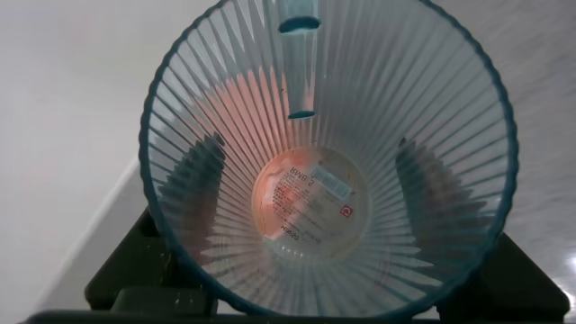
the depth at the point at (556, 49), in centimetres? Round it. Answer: Maybe 18 cm.
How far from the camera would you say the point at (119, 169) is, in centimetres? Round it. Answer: Estimated at 49 cm.
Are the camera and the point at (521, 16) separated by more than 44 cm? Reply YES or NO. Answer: NO
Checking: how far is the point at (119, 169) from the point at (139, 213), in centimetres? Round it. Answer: They're about 8 cm apart.
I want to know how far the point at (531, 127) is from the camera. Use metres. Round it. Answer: The camera is 0.19 m from the point at (531, 127).
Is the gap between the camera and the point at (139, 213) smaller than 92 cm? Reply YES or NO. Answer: YES
